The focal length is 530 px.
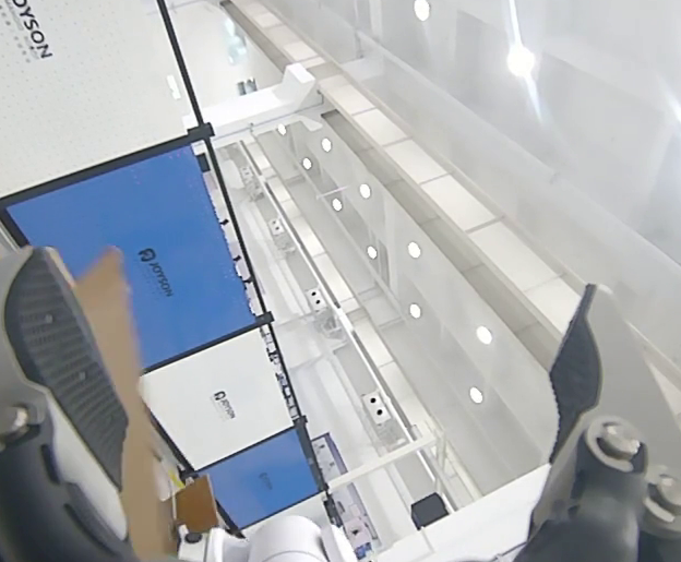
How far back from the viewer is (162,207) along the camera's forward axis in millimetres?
2793

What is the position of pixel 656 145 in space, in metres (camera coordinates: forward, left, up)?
(4.710, -2.848, 1.220)

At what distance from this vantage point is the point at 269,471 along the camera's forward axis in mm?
4640

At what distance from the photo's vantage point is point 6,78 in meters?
2.102

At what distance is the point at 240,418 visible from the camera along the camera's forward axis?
421.7 centimetres

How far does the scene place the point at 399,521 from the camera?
6.612 metres

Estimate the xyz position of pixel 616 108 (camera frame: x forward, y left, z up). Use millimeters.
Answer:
(4884, -2581, 1616)

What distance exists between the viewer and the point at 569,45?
495.9 centimetres

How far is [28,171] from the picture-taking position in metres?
2.382

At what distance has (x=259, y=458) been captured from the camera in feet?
14.594

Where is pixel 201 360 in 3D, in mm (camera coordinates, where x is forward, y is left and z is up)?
(3680, 981, -567)

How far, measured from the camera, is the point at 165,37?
2268mm
